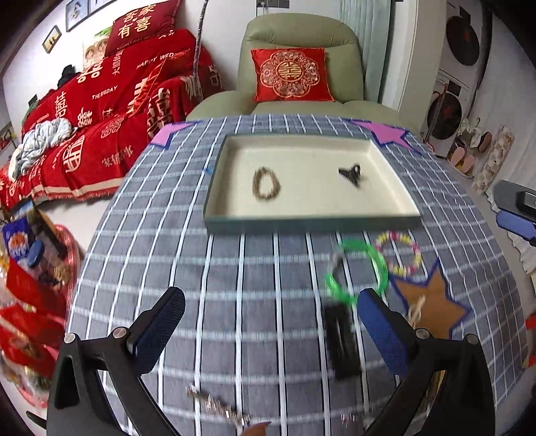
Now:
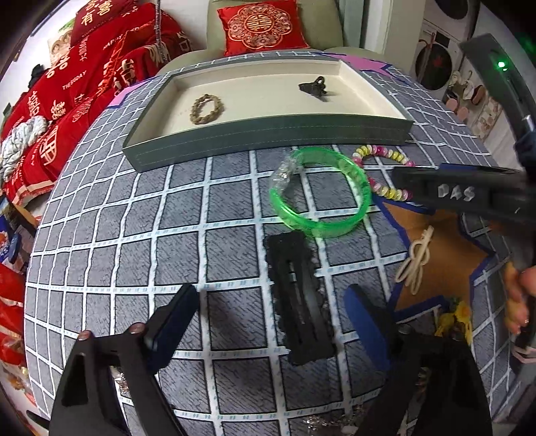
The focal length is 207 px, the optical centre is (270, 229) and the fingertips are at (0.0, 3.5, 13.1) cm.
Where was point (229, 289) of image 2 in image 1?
[298, 337]
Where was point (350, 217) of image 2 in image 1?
[373, 292]
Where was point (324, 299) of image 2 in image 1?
[355, 343]
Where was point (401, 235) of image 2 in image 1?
[403, 302]
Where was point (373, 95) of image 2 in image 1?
[395, 183]
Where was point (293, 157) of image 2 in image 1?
[339, 248]
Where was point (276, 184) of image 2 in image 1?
[330, 270]
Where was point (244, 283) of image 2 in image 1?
[307, 333]
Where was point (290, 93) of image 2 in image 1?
[331, 174]
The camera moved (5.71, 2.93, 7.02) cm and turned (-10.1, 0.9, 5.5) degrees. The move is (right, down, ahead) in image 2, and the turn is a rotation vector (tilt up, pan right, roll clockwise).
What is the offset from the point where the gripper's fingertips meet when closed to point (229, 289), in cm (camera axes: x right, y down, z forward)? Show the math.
Match in image 1: (298, 337)
Lens distortion: too large to triangulate
Depth by eye ≈ 12.2 cm
Right of the camera ≈ -2.5 cm
Down from the camera ≈ 3.7 cm
Offset = (right, down, depth) - fingertips = (-2.5, 3.7, 12.2) - (0.0, 3.5, 13.1) = (-2.5, 0.2, -0.9) cm
Between the fingers? maybe
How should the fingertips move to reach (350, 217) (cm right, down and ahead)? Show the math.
Match in image 1: (373, 292)
Lens distortion: too large to triangulate
Depth by eye ≈ 13.2 cm
Right of the camera ≈ 5.4 cm
Down from the camera ≈ -0.8 cm
Offset = (right, down, depth) - fingertips = (5.4, -0.8, 13.2) - (0.0, 3.5, 13.1) = (5.4, -4.3, 0.1) cm
Between the fingers? no
